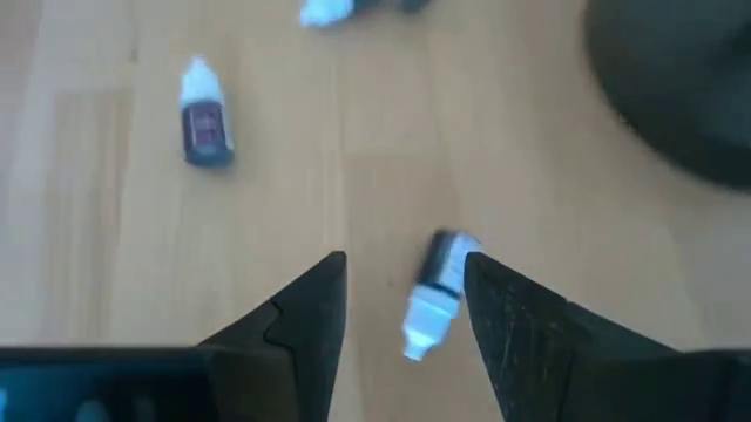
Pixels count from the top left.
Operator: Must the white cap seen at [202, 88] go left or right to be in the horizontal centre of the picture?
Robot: right
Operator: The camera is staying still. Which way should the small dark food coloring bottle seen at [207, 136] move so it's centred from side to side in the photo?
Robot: right
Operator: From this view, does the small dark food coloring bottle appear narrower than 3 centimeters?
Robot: yes
